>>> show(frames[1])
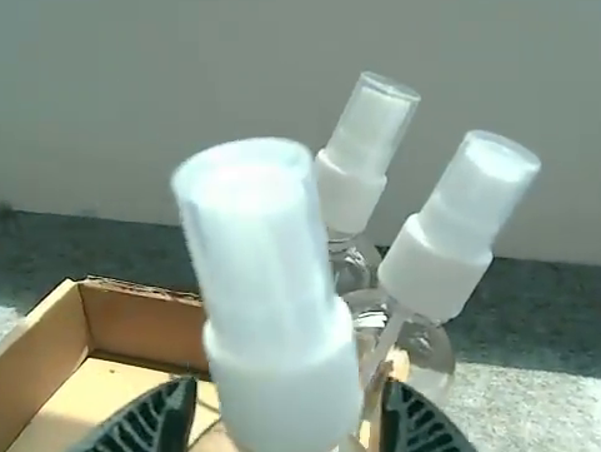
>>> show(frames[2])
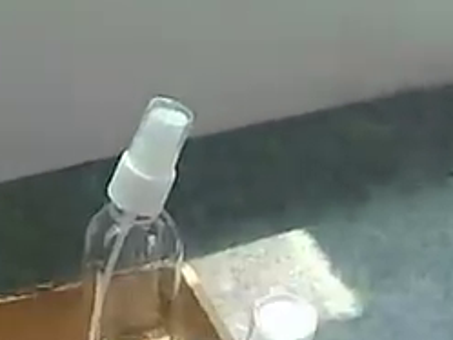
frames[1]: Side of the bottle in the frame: right.
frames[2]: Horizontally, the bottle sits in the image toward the left.
